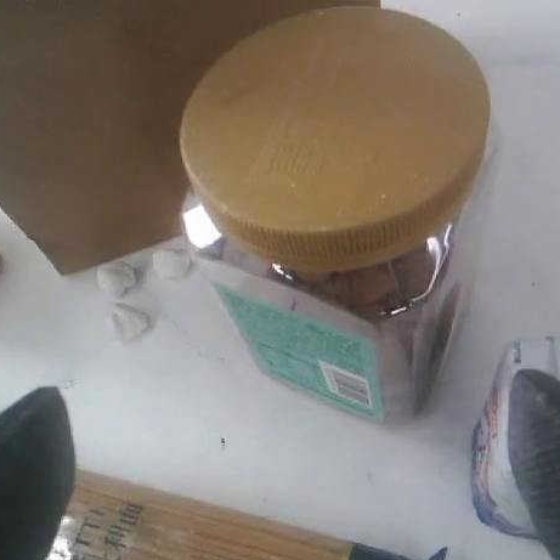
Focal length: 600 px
the jar at column 333, row 134 horizontal side vs hand = right
Image up/down needed from the tool axis for the jar at column 333, row 134 = up
